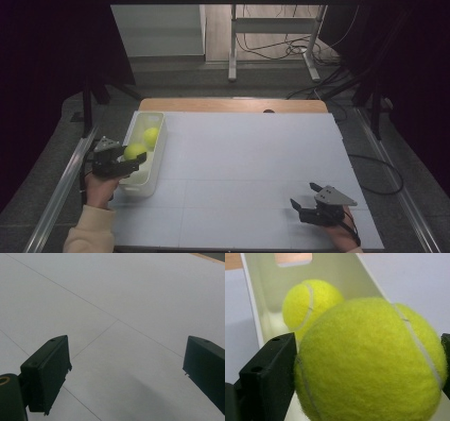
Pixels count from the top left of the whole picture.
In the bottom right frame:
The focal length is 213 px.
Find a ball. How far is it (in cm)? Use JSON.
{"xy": [369, 370], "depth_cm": 7.9}
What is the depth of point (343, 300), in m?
0.222
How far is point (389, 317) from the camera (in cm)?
8.4
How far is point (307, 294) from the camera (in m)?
0.196
